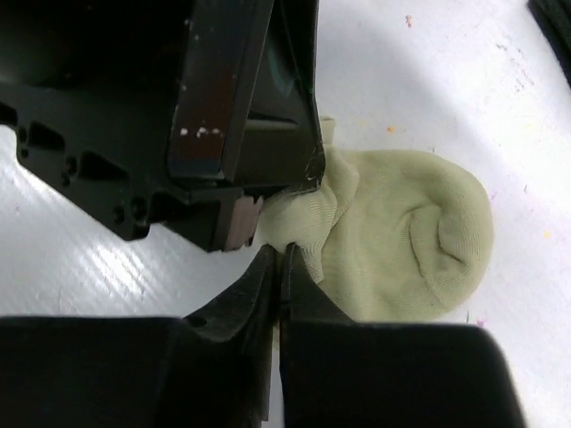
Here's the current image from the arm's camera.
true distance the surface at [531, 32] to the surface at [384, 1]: 7.8 cm
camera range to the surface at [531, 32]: 18.1 cm
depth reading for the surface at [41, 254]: 15.2 cm
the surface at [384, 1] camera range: 17.6 cm
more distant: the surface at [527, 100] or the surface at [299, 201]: the surface at [527, 100]
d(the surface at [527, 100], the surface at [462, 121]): 3.7 cm
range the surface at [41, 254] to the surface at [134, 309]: 4.4 cm
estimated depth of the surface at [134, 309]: 15.2 cm
